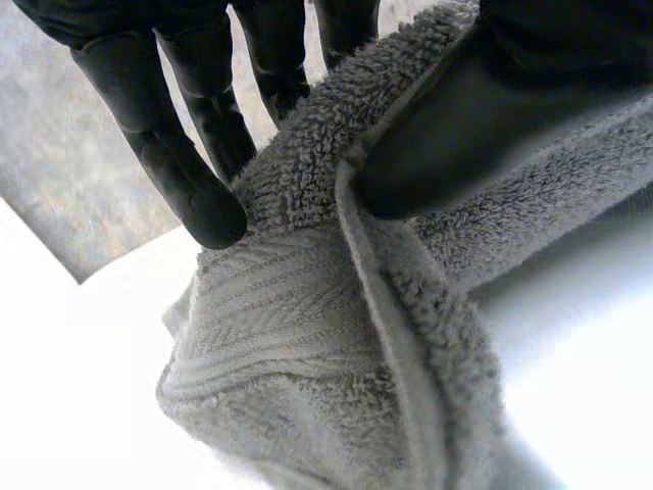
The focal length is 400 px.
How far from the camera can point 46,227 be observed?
24.97 inches

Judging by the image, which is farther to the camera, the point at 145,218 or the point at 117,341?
the point at 145,218

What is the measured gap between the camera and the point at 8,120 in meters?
0.571

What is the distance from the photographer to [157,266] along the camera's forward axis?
0.569m

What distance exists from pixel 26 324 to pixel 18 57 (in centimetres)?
36.4

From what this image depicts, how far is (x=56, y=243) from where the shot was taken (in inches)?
25.44

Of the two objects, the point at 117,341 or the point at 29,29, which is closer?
the point at 117,341

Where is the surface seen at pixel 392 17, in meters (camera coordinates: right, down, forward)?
(0.104, -0.368, 0.635)

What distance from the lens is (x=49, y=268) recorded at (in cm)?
61.5

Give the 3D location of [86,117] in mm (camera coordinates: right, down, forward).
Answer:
(-360, -195, 592)

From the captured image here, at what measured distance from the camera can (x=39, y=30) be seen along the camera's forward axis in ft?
1.776

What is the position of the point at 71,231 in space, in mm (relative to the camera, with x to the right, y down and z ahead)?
(-416, -28, 647)

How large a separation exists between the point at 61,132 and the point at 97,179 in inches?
3.17

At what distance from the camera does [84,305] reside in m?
0.556

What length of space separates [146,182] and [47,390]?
0.348 meters

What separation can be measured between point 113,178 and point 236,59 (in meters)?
0.268

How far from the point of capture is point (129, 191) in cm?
64.4

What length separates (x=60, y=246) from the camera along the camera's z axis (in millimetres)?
649

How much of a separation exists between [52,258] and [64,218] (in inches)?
2.62

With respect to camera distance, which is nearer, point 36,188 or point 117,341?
point 117,341
